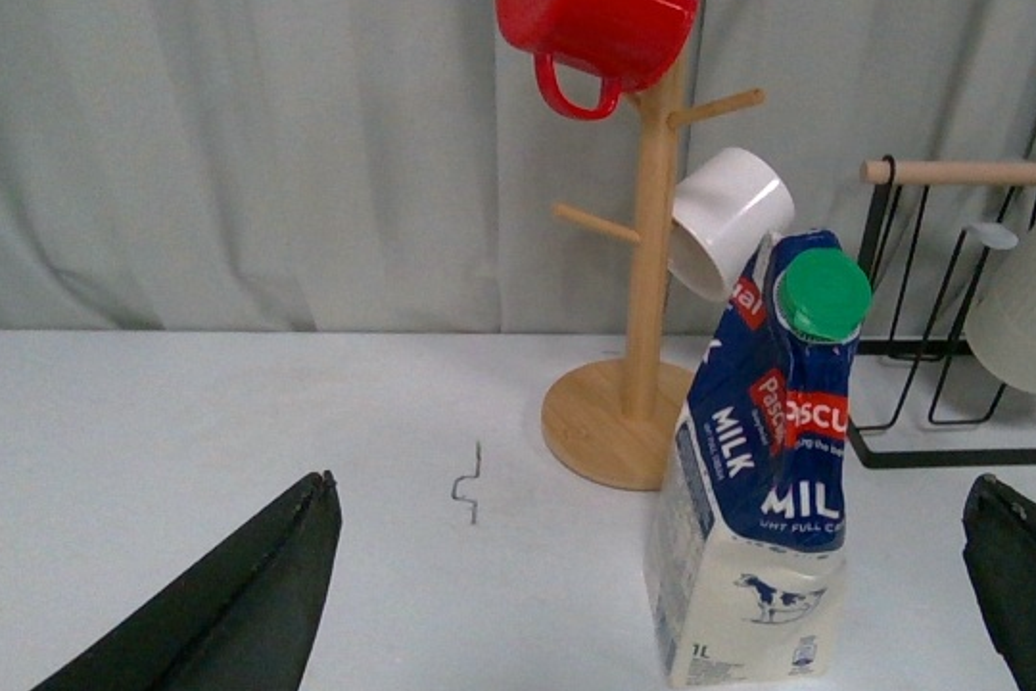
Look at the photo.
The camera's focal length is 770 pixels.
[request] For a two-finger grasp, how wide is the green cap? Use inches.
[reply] 1.2 inches
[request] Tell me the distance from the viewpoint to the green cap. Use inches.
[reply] 10.1 inches
